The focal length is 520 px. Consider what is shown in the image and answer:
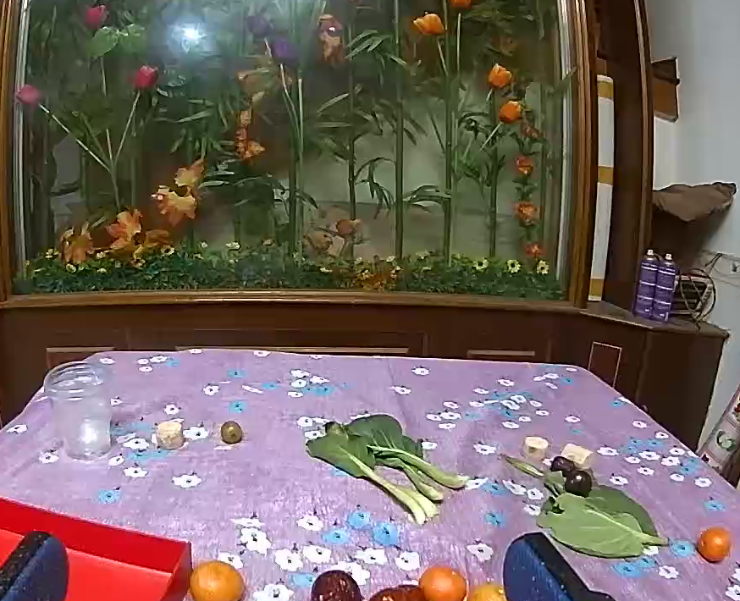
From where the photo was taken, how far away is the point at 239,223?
1.466 meters

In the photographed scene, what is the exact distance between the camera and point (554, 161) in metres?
1.595

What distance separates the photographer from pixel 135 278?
1.398 meters

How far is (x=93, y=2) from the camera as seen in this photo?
1230mm

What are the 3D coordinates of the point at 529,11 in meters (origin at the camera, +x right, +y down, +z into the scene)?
(0.555, -0.965, 1.480)

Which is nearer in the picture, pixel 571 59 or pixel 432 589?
pixel 432 589

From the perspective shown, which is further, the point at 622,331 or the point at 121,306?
the point at 622,331

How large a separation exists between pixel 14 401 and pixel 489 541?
155.6cm

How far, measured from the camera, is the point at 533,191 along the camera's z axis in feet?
5.288

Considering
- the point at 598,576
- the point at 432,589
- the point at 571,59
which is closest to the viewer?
the point at 432,589

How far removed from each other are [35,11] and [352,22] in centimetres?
98.2

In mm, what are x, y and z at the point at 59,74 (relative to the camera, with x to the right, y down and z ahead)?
(-889, -730, 1269)

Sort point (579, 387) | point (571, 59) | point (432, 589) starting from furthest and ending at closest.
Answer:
1. point (571, 59)
2. point (579, 387)
3. point (432, 589)

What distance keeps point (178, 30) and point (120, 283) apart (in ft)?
2.540

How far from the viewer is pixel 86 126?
1.319m

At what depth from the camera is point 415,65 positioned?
1457mm

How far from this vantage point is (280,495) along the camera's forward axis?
0.432 metres

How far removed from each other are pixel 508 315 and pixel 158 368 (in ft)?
3.643

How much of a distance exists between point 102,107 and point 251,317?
0.779 m

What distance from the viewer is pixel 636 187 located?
1601mm

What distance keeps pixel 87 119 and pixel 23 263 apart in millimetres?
488

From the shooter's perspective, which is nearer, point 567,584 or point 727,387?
point 567,584

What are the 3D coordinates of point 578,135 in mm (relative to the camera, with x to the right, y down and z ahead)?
(684, -547, 1541)
